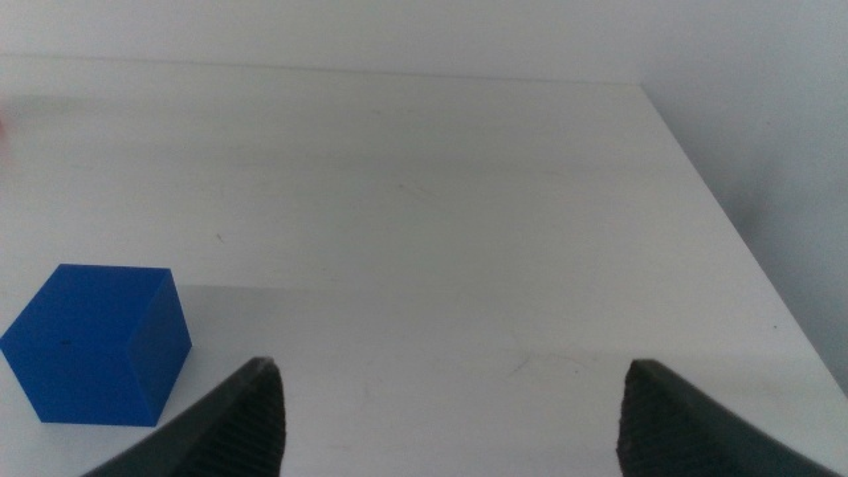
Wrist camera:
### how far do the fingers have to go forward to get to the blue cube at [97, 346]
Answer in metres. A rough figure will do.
0.11

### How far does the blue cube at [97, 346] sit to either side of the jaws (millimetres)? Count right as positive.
-137

